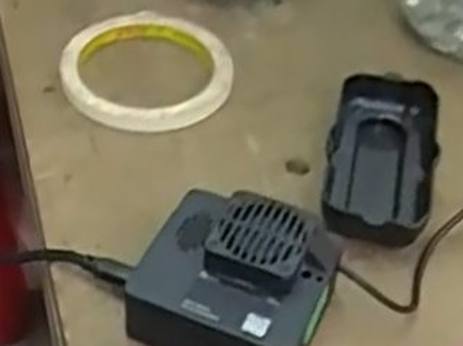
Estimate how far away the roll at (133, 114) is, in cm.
54.7
